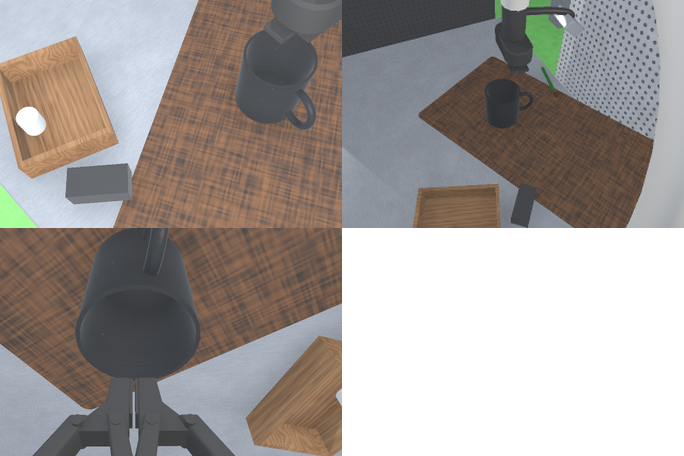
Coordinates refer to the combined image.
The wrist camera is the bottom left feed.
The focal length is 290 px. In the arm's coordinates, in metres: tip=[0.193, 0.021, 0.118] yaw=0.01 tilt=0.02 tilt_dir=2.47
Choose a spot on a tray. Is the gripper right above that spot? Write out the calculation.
Tray: at (315, 414)
Where the gripper would land: (137, 252)
Error right in the picture ≈ 0.250 m
Error up in the picture ≈ -0.234 m
Picture right, in the arm's axes = (cos(yaw), sin(yaw)) = (cos(0.01), sin(0.01)) = (1.000, 0.010)
Picture up, in the arm's axes = (-sin(yaw), cos(yaw)) = (-0.010, 1.000)
Move = error right · picture right + error up · picture up = 0.250 · (1.000, 0.010) + (-0.234) · (-0.010, 1.000) = (0.252, -0.232) m
New position = tip + move = (0.193, 0.021) + (0.252, -0.232) = (0.445, -0.211) m
Length of the move = √(0.252² + (-0.232)²) = 0.343 m
Lined up (within 0.02 m)? 0.343 ≥ 0.02, so no
